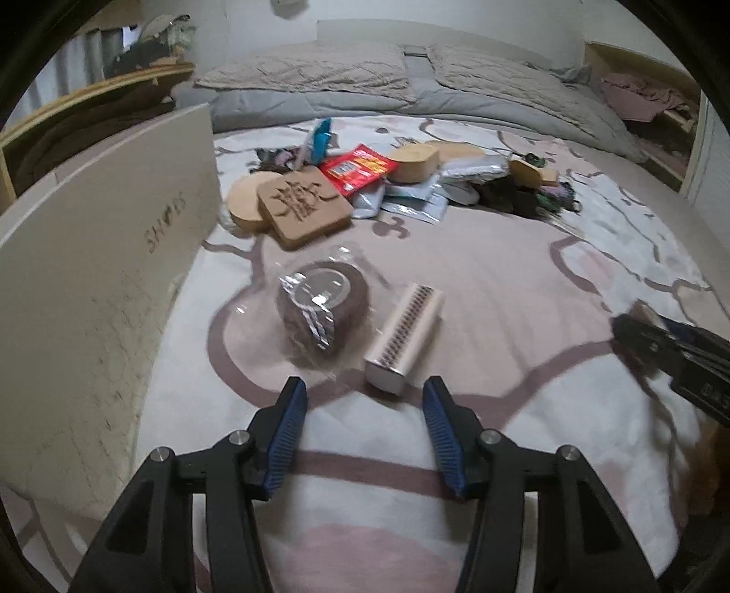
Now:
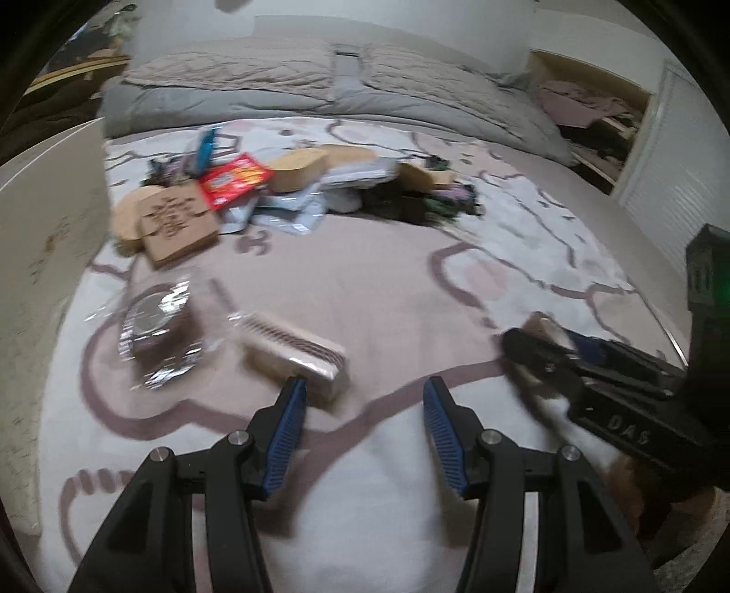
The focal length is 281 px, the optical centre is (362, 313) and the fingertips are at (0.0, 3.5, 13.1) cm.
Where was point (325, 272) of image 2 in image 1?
[468, 256]
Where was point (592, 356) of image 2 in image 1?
[685, 339]
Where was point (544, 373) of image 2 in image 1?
[649, 352]
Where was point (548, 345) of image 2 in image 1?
[650, 328]
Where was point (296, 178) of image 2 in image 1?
[419, 170]
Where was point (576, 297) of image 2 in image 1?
[665, 290]
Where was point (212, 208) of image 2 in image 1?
[342, 193]
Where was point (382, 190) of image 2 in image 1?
[497, 185]
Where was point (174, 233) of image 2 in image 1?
[305, 215]
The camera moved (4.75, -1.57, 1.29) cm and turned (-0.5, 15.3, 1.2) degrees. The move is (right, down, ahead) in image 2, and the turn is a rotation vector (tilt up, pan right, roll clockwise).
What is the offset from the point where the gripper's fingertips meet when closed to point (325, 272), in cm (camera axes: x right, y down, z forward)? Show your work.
In image 1: (468, 256)
Lens distortion: too large to triangulate
Depth by eye ≈ 19.0 cm
Right of the camera = (x - centre x) * depth / focal length = (325 - 362) * 19.0 / 281 = -2.5 cm
Down from the camera = (y - centre y) * depth / focal length = (272 - 313) * 19.0 / 281 = -2.8 cm
From the fingertips = (right, down, depth) - fingertips = (-2.5, -2.8, 19.0) - (0.0, 3.5, 13.1) = (-2.5, -6.3, 5.9) cm
Would the fingertips close on that exact spot? no
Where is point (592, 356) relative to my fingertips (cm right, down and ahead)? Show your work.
In image 1: (685, 339)
Lens distortion: too large to triangulate
Depth by eye ≈ 13.5 cm
Right of the camera ≈ 14.9 cm
Down from the camera ≈ 2.8 cm
From the fingertips = (right, down, depth) - fingertips = (14.9, 2.8, 13.5) - (0.0, 3.5, 13.1) = (14.9, -0.7, 0.4) cm
Would the fingertips close on that exact spot? no
